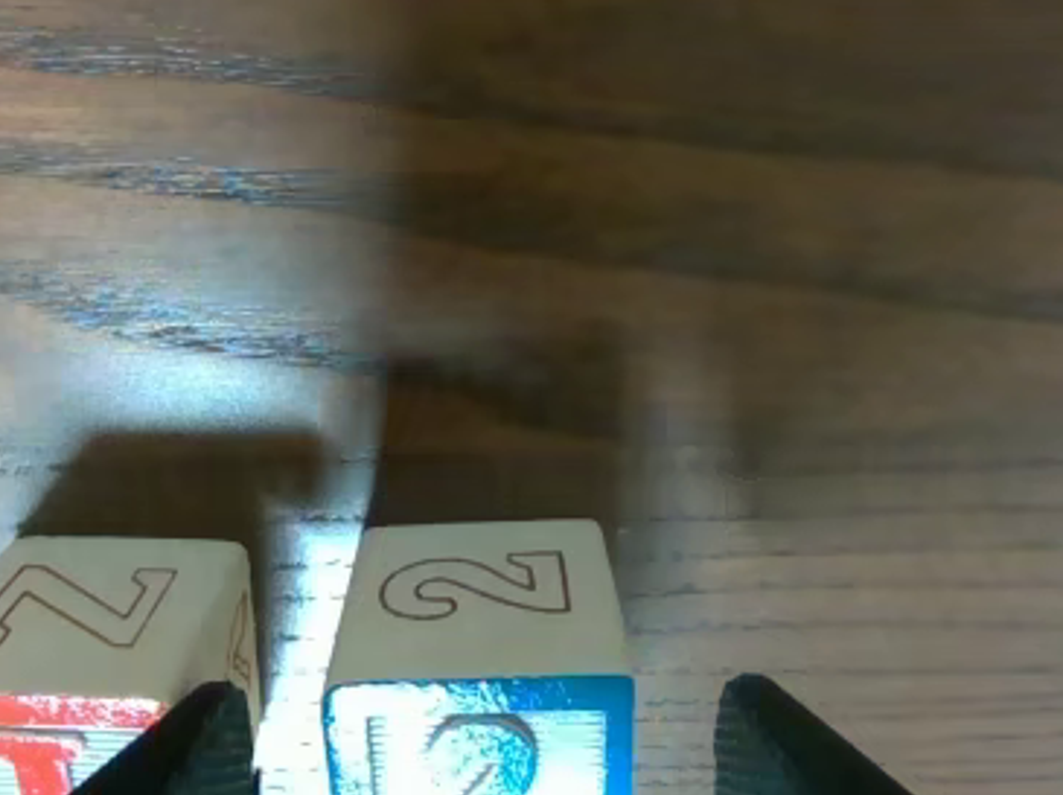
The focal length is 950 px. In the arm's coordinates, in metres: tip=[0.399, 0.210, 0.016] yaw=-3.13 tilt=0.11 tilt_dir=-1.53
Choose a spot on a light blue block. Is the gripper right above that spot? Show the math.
Light blue block: at (484, 778)
Spot straight below the gripper: (469, 753)
Offset right in the image ≈ 0.002 m
Offset up in the image ≈ 0.000 m
Image right, in the arm's axes = (cos(yaw), sin(yaw)) = (cos(-3.13), sin(-3.13)) = (-1.000, -0.012)
Image up, in the arm's axes = (-sin(yaw), cos(yaw)) = (0.012, -1.000)
Move = offset right * image right + offset up * image up = 0.002 * (-1.000, -0.012) + 0.000 * (0.012, -1.000) = (-0.002, 0.000) m
New position = tip + move = (0.399, 0.210) + (-0.002, 0.000) = (0.397, 0.210) m
Length of the move = sqrt((-0.002)^2 + 0.000^2) = 0.002 m
Lined up (within 0.02 m)? 0.002 < 0.02, so yes
